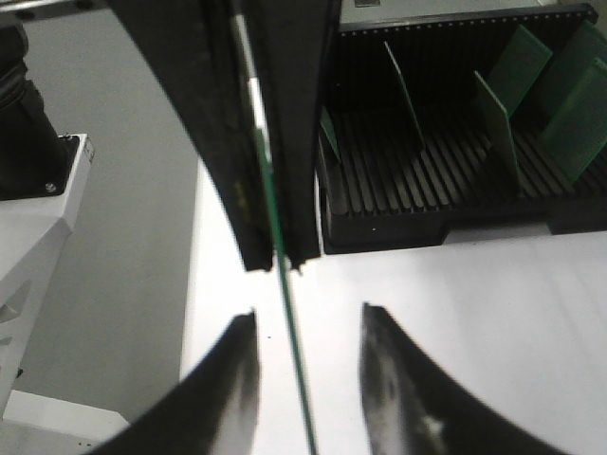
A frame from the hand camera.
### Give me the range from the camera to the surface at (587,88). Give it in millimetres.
352 mm

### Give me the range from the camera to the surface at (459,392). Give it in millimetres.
76 mm

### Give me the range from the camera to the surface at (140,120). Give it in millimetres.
1643 mm

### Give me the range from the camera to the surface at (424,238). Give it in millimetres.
367 mm

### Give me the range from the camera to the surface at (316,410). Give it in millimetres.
291 mm

